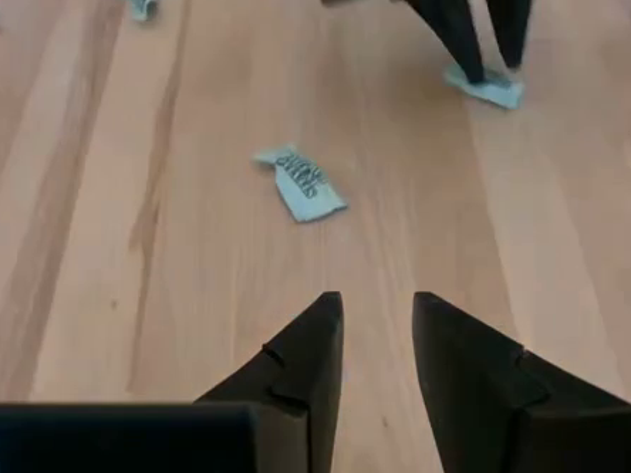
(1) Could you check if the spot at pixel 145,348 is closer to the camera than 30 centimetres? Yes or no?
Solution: yes
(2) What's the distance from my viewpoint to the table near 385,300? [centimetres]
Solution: Its depth is about 23.1 centimetres.
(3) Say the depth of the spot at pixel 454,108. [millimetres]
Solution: About 287 millimetres.
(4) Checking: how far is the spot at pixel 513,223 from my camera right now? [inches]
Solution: Its depth is about 9.8 inches.
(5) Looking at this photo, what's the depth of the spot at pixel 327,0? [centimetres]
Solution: About 23.9 centimetres from the camera.
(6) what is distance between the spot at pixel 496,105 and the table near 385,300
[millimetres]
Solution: roughly 152 millimetres
